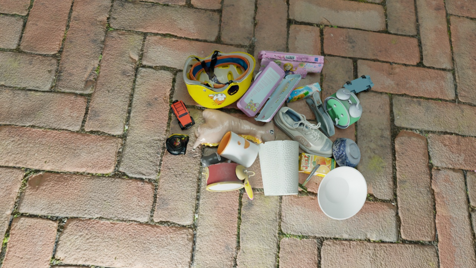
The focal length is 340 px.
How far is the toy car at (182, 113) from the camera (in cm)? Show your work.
Edges: (175, 100), (189, 127)
Real size ≈ 10.3 cm
Size in the image = √((189 - 175)² + (127 - 100)²) = 30 px
Distance = focal length × real size / size in the image = 340 × 10.3 / 30 = 116.7 cm
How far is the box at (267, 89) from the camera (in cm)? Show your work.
Edges: (282, 69), (247, 116)
Real size ≈ 19.4 cm
Size in the image = √((282 - 247)² + (116 - 69)²) = 59 px
Distance = focal length × real size / size in the image = 340 × 19.4 / 59 = 111.8 cm
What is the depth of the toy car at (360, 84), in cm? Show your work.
Edges: (343, 87), (370, 77)
Real size ≈ 10.6 cm
Size in the image = √((370 - 343)² + (87 - 77)²) = 29 px
Distance = focal length × real size / size in the image = 340 × 10.6 / 29 = 124.3 cm
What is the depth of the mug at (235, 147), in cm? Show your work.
Edges: (220, 140), (256, 158)
Real size ≈ 12.4 cm
Size in the image = √((256 - 220)² + (158 - 140)²) = 40 px
Distance = focal length × real size / size in the image = 340 × 12.4 / 40 = 105.4 cm
